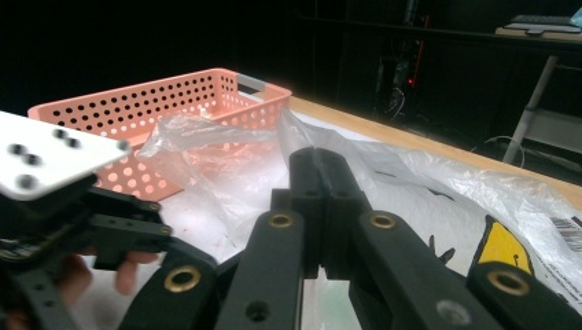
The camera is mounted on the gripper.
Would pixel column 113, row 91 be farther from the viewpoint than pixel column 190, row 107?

No

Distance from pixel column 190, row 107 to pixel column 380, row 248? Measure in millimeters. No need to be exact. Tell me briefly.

Just about 531 millimeters.

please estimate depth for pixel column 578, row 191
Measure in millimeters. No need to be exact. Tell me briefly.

It's about 371 millimeters away.

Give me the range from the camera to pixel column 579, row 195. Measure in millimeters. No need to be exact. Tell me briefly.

The depth is 362 millimeters.

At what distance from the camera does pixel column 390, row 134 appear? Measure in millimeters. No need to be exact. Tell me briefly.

Maybe 526 millimeters.

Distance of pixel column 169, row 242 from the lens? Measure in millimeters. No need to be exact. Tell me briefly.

The depth is 198 millimeters.

